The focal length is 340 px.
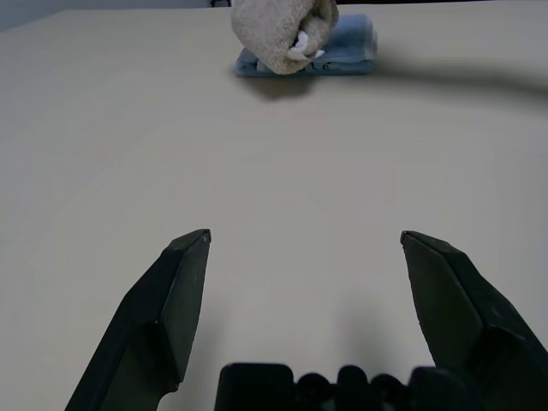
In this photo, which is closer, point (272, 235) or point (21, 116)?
point (272, 235)

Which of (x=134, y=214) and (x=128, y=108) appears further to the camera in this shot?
(x=128, y=108)

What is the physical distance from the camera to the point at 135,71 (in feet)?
1.79

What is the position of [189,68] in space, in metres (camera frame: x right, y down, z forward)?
(-0.131, -0.219, 0.526)

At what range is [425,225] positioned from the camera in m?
0.23

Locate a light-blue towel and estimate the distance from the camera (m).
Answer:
(344, 55), 0.412 m

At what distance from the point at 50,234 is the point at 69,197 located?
0.153ft

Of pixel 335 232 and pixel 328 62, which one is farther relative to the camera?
pixel 328 62

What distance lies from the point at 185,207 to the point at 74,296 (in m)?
0.10

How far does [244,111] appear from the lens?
0.39 m

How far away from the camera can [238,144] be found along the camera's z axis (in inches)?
13.26

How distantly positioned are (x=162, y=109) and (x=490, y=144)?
36.1 centimetres

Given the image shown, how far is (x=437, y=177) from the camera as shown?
0.27 meters

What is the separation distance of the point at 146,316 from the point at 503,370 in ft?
0.25

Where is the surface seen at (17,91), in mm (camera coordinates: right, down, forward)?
(-414, -189, 542)

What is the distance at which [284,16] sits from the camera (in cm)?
34.1

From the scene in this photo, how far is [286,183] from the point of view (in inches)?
10.92

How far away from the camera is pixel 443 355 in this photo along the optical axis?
8.5 cm
